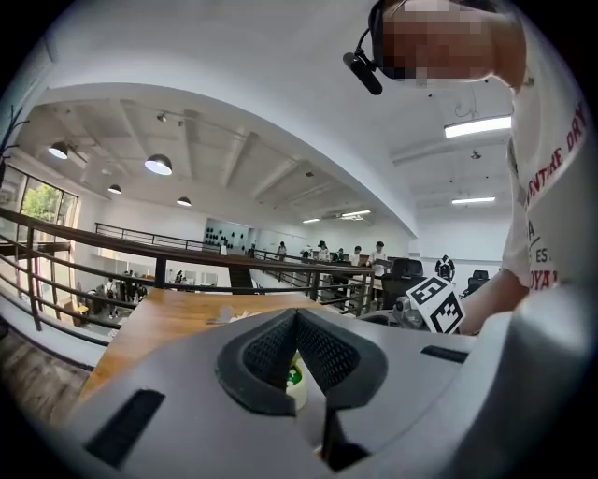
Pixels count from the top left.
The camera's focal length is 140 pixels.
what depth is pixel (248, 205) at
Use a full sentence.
The depth of pixel (248, 205) is 609cm.
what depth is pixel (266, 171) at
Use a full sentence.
The depth of pixel (266, 171) is 440cm.
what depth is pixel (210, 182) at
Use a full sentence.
The depth of pixel (210, 182) is 517cm.
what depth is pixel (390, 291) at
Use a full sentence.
The depth of pixel (390, 291) is 129cm.
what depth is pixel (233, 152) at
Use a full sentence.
The depth of pixel (233, 152) is 351cm.
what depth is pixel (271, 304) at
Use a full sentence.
The depth of pixel (271, 304) is 78cm.
